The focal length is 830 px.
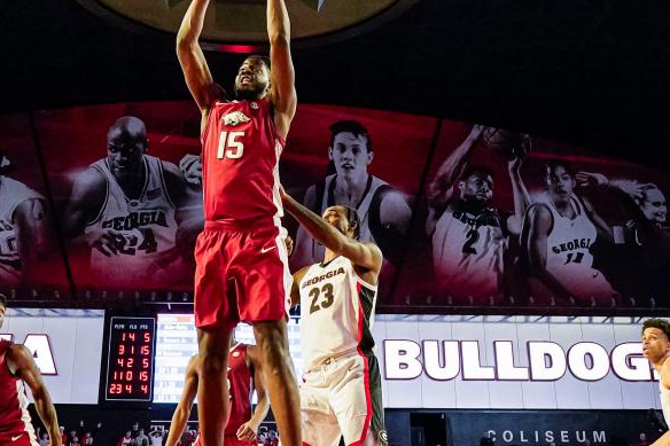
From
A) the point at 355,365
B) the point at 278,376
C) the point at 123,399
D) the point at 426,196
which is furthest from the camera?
the point at 426,196

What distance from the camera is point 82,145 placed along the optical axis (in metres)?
23.6

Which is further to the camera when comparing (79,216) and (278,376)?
(79,216)

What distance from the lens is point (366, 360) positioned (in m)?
5.09

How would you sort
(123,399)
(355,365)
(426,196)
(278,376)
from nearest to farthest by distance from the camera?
(278,376)
(355,365)
(123,399)
(426,196)

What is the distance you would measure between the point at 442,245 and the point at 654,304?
6.00 metres

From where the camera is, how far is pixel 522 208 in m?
24.6

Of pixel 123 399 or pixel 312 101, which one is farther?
pixel 312 101

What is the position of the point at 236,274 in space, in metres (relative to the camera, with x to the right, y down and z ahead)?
(-0.47, 0.25, 3.99)

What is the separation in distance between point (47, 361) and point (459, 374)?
36.3 ft

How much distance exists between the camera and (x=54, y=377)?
2119 centimetres

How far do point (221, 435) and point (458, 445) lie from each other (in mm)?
19810

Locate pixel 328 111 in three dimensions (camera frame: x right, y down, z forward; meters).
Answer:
(-0.20, -3.26, 24.75)

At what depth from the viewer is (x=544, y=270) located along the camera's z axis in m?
24.0

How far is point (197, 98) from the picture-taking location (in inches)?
176

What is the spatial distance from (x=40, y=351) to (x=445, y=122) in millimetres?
13140

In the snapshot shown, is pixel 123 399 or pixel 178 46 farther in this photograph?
pixel 123 399

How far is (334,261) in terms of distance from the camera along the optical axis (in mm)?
5475

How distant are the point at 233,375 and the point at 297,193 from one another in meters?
17.2

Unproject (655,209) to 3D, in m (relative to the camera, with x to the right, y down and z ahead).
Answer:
(9.22, -0.38, 25.04)

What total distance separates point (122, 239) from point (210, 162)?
19.3m

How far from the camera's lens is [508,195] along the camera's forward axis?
80.9ft

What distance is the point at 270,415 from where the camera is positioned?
2195 centimetres
